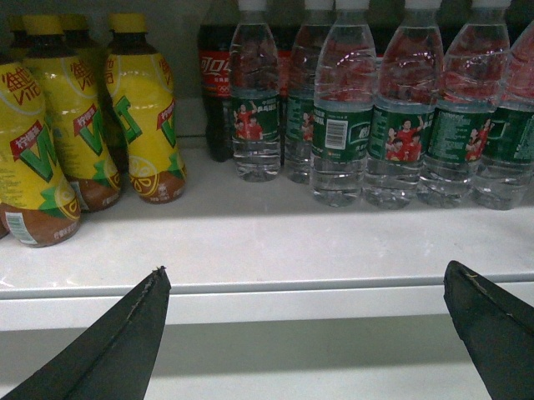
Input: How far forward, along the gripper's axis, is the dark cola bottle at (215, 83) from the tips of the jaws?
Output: 396 mm
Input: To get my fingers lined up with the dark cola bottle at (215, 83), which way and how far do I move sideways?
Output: left: 84 mm
